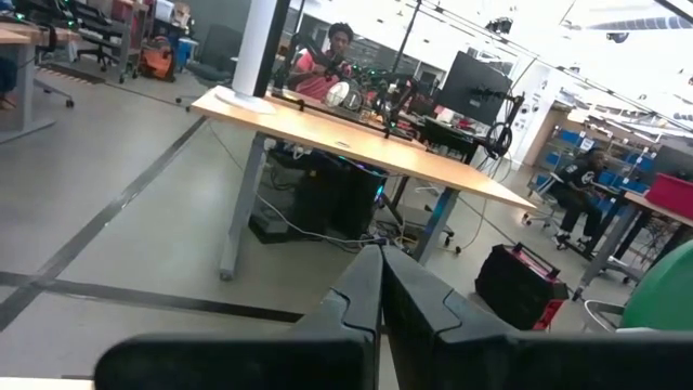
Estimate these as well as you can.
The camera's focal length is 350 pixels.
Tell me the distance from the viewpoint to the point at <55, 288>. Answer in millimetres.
Approx. 1346 mm
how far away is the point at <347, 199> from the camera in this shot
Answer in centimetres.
Approx. 247.9 cm
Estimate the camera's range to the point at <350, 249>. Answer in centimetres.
Approx. 243.5 cm
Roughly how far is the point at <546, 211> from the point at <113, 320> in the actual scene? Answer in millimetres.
Approx. 5190 mm
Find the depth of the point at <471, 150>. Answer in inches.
Approx. 112.2 in
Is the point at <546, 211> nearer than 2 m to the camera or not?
Nope
